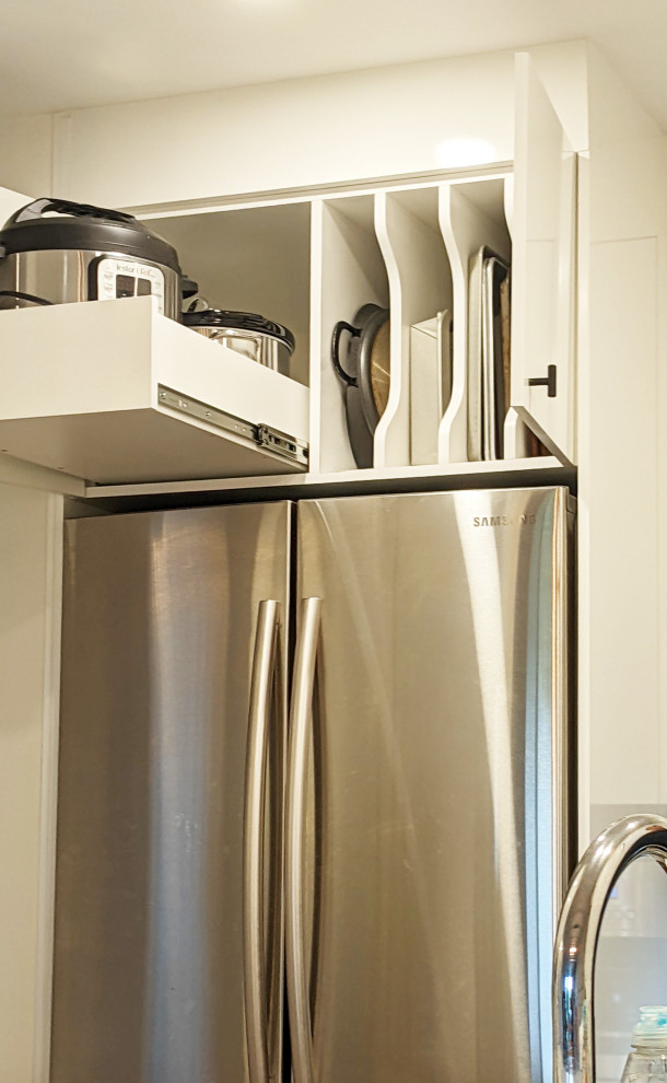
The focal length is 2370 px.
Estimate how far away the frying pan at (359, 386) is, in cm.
411.1
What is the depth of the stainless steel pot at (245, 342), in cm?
398.4
